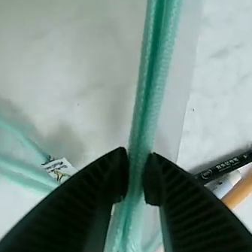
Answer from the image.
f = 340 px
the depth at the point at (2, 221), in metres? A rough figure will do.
0.23
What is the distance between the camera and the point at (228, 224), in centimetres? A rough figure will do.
9
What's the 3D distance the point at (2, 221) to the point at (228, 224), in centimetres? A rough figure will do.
17
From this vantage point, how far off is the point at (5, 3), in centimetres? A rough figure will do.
22
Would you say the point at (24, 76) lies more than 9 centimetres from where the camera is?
Yes.
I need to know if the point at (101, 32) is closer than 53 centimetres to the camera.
Yes.
